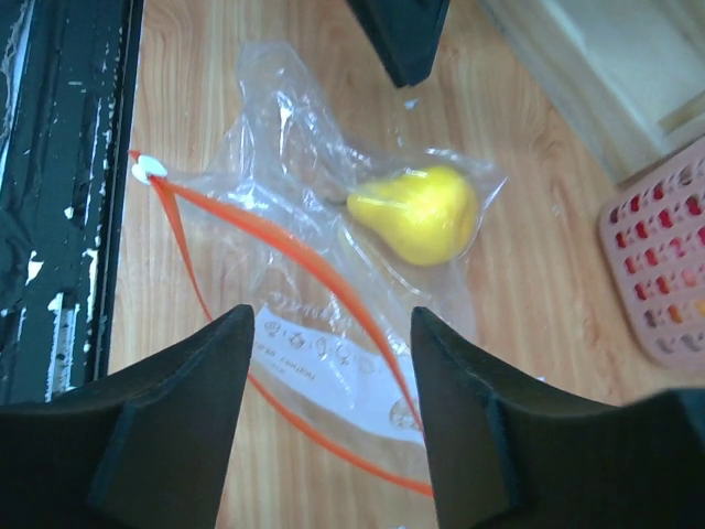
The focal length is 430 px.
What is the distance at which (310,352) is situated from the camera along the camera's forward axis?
0.274 meters

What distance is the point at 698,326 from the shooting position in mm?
295

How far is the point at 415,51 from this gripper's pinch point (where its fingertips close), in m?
0.151

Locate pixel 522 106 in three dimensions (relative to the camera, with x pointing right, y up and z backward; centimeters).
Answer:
(16.7, 15.0, -41.0)

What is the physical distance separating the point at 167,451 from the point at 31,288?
0.255m

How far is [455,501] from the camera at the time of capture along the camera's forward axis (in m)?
0.089

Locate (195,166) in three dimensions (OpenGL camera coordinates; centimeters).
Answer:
(-11.5, 7.0, -31.8)

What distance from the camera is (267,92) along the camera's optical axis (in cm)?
35.2

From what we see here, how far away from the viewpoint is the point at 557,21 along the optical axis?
0.380 m

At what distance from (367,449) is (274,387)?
0.244 ft

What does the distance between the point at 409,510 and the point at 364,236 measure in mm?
192

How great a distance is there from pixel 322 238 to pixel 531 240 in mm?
183

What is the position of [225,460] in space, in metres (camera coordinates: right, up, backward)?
(-0.034, -0.054, -0.115)

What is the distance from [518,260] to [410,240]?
12.7 cm

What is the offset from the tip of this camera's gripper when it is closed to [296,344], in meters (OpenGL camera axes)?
(-0.028, -0.034, -0.131)

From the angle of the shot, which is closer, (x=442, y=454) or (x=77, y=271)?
(x=442, y=454)

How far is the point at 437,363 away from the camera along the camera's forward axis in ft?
0.340

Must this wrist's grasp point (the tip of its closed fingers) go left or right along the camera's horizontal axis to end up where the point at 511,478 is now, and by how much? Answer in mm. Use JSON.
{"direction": "right", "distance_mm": 30}

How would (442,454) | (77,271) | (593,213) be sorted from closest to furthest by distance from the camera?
1. (442,454)
2. (77,271)
3. (593,213)

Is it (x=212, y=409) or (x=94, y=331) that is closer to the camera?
(x=212, y=409)

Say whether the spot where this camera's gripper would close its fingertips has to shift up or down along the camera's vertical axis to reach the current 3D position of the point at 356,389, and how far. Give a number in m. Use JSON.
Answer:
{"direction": "down", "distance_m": 0.057}

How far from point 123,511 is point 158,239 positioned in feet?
0.831

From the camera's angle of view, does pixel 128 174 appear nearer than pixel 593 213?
Yes

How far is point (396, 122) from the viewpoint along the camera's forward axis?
372 mm

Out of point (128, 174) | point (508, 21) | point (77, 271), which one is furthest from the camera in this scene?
point (508, 21)

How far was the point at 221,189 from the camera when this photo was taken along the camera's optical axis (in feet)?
1.041

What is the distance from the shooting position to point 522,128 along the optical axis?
402 mm
